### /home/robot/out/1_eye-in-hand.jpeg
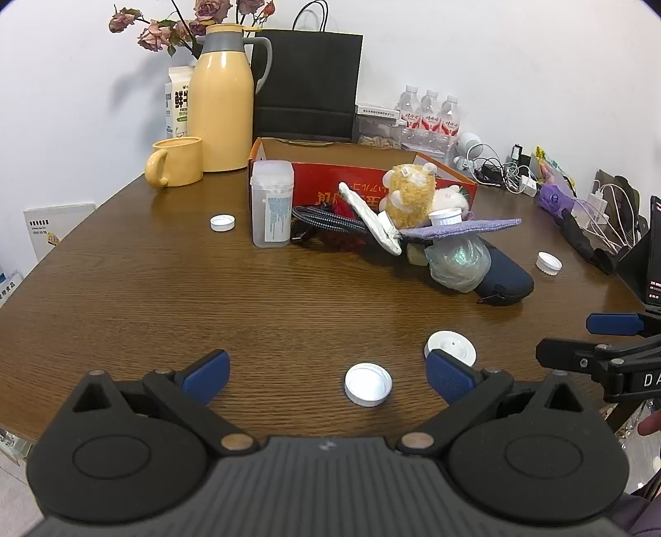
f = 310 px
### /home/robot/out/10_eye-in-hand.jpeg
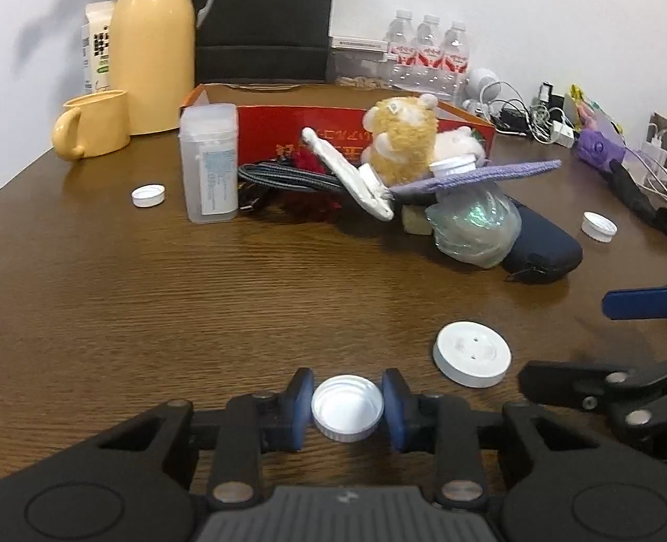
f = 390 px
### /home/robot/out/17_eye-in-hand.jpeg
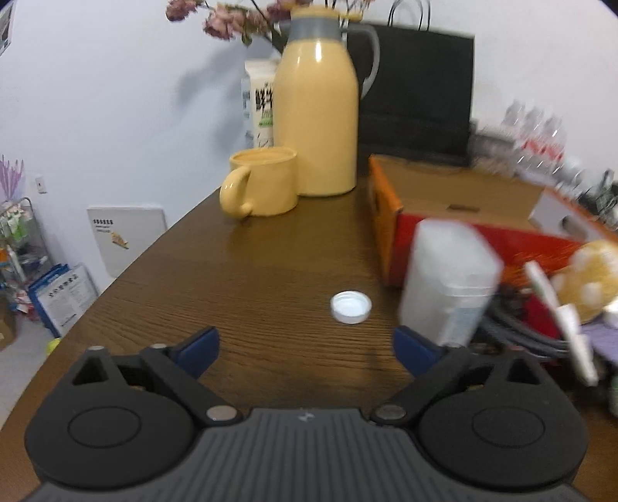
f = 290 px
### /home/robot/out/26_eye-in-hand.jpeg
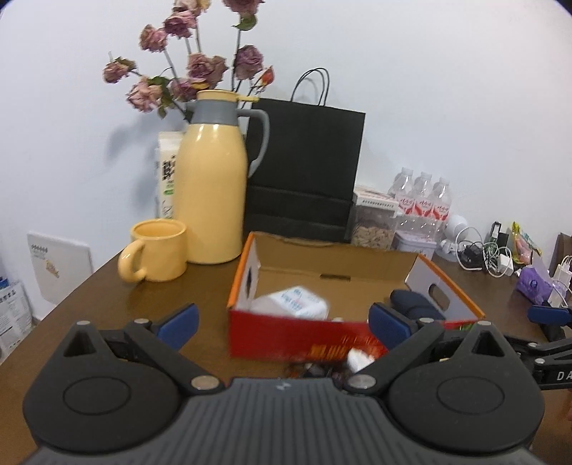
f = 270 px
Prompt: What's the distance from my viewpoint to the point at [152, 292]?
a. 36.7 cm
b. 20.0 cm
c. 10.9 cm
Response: a

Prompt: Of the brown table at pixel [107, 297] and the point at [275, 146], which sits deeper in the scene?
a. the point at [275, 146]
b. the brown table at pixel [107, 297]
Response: a

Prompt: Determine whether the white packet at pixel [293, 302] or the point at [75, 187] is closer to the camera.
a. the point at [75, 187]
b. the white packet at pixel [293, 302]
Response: b

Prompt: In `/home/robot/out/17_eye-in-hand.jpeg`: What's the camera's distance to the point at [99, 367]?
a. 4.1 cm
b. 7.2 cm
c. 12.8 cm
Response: b

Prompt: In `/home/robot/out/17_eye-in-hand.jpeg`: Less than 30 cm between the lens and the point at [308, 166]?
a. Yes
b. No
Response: b

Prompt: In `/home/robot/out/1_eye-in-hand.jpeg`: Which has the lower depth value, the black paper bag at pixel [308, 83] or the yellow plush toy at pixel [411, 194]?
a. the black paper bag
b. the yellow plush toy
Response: b

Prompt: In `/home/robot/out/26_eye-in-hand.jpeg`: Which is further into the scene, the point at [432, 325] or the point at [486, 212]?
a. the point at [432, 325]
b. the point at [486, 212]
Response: b

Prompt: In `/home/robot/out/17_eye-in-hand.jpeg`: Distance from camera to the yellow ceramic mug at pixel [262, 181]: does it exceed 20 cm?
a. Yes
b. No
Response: a

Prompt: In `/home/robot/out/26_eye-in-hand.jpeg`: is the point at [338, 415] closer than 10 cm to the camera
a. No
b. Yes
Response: b

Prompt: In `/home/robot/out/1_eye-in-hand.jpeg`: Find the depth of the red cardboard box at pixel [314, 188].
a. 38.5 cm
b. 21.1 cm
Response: a

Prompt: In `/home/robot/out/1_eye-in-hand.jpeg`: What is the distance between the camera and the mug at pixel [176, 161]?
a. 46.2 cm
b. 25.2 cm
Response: a

